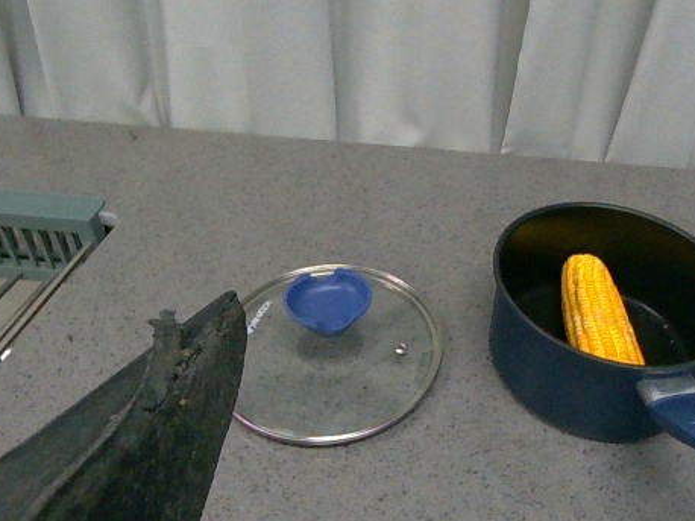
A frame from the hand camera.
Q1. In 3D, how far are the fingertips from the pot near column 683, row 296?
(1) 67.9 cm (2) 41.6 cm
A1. (2)

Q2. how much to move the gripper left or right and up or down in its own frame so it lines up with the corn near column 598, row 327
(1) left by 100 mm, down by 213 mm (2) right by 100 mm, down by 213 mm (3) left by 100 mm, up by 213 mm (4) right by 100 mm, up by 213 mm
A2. (2)

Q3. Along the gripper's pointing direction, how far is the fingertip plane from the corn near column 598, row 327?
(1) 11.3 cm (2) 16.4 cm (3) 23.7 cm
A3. (3)

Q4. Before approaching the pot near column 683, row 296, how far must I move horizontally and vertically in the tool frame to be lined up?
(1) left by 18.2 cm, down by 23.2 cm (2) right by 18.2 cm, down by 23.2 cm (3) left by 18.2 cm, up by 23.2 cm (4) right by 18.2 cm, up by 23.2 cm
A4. (2)

